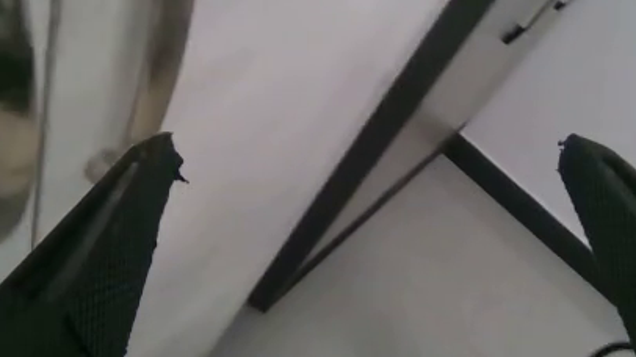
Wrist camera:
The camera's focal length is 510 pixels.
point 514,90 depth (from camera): 125 cm
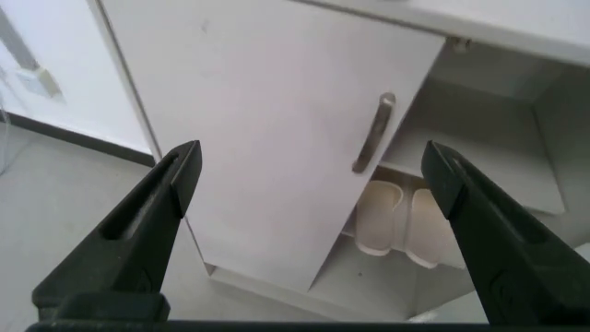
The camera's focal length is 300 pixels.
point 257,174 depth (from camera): 36 cm
